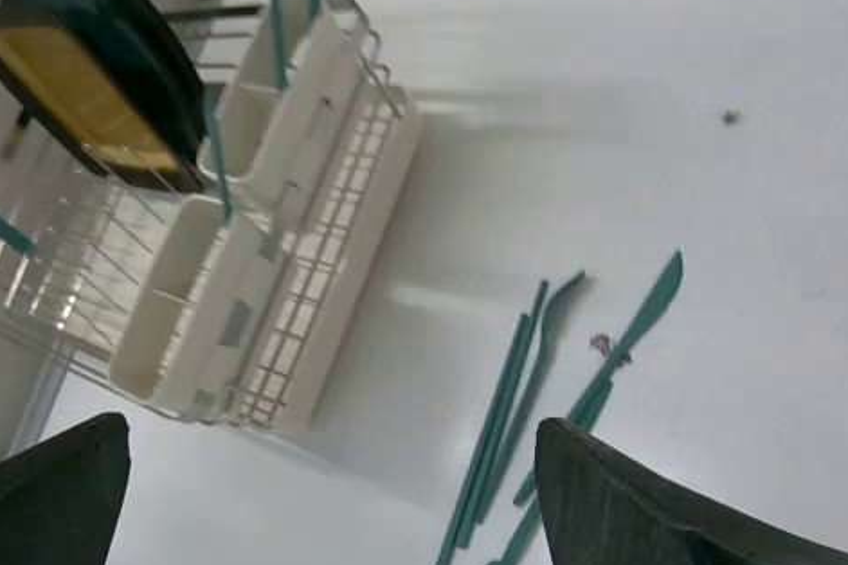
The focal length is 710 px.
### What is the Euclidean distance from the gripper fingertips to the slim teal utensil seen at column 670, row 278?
~14.1 inches

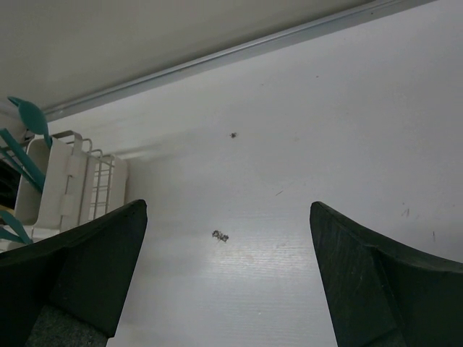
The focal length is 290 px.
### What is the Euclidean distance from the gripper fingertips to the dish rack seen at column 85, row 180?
~15.0 inches

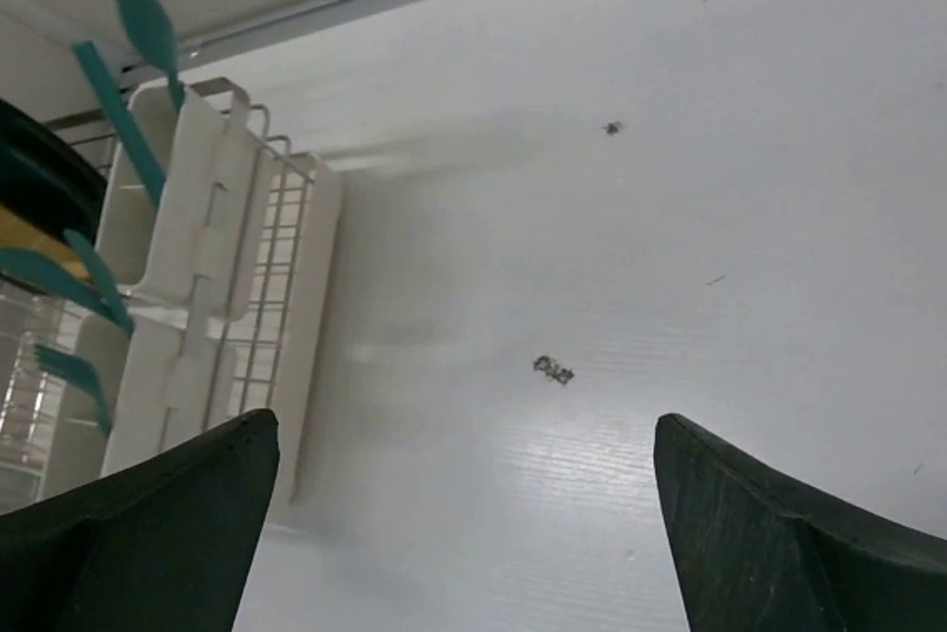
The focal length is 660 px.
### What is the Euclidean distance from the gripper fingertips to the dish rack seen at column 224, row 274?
~12.7 inches

